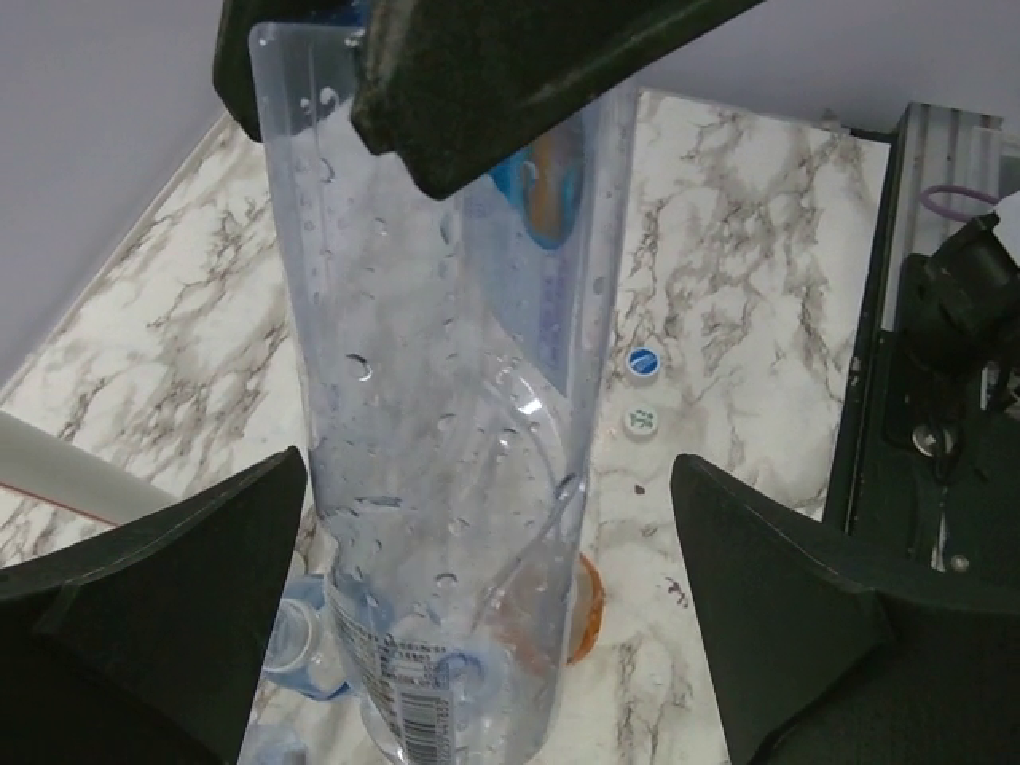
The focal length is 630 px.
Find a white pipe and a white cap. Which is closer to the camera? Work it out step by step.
White pipe: pixel (43, 469), depth ~ 23.9 cm
White cap: pixel (639, 418), depth ~ 52.3 cm
Compare the depths: 23.9 < 52.3
Answer: white pipe
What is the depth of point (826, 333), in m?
0.560
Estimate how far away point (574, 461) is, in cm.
10.7
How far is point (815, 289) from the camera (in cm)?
58.2
